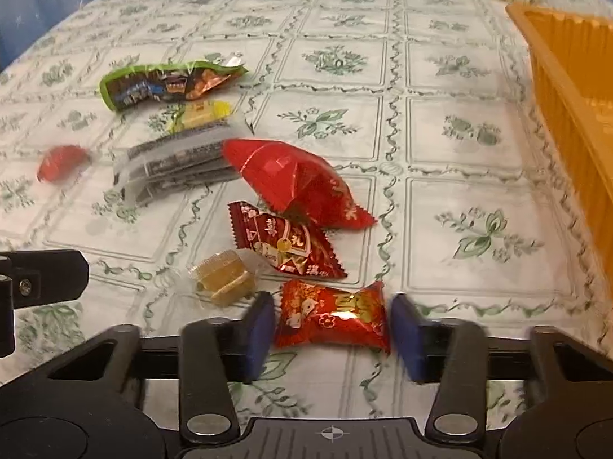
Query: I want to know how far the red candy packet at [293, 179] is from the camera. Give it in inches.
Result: ~6.6in
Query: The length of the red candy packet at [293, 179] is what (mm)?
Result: ~73mm
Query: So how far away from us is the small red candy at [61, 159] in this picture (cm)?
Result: ~24.2cm
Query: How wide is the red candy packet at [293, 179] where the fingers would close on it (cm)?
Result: ~2.9cm
